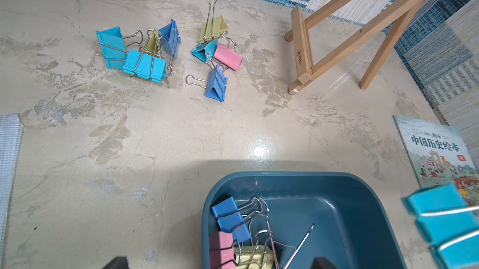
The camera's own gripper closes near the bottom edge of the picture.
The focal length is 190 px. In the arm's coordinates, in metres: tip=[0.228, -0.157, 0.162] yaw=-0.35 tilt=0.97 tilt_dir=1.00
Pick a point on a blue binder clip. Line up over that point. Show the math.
Blue binder clip: at (111, 39)
Spot straight below the gripper: (184, 262)
Error right in the image ≈ -0.121 m
Error up in the image ≈ 0.245 m
Image right, in the arm's axes = (cos(yaw), sin(yaw)) = (cos(-0.35), sin(-0.35)) = (0.939, -0.343)
Image up, in the arm's axes = (-sin(yaw), cos(yaw)) = (0.343, 0.939)
Move = error right · image right + error up · image up = -0.121 · (0.939, -0.343) + 0.245 · (0.343, 0.939) = (-0.030, 0.272) m
New position = tip + move = (0.228, -0.157) + (-0.030, 0.272) = (0.198, 0.115) m
Distance to move = √((-0.030)² + 0.272²) = 0.274 m
Lined up already (within 0.02 m)? 0.274 ≥ 0.02, so no
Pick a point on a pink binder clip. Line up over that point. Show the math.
Pink binder clip: at (226, 55)
Spot straight below the gripper: (184, 262)
Error right in the image ≈ 0.045 m
Error up in the image ≈ 0.306 m
Image right, in the arm's axes = (cos(yaw), sin(yaw)) = (cos(-0.35), sin(-0.35)) = (0.939, -0.343)
Image up, in the arm's axes = (-sin(yaw), cos(yaw)) = (0.343, 0.939)
Move = error right · image right + error up · image up = 0.045 · (0.939, -0.343) + 0.306 · (0.343, 0.939) = (0.147, 0.272) m
New position = tip + move = (0.228, -0.157) + (0.147, 0.272) = (0.375, 0.115) m
Distance to move = √(0.147² + 0.272²) = 0.309 m
Lined up already (within 0.02 m)? 0.309 ≥ 0.02, so no
